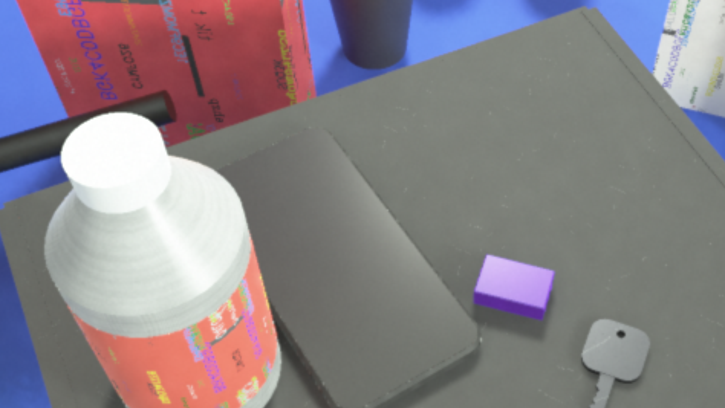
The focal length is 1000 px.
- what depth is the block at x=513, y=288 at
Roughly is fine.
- 44 cm
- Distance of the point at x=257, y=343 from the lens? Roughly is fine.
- 39 cm
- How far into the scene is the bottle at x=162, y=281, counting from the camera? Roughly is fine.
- 33 cm
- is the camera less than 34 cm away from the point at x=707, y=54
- No
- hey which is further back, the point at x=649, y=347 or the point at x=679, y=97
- The point at x=679, y=97
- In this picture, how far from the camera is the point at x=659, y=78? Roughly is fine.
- 81 cm
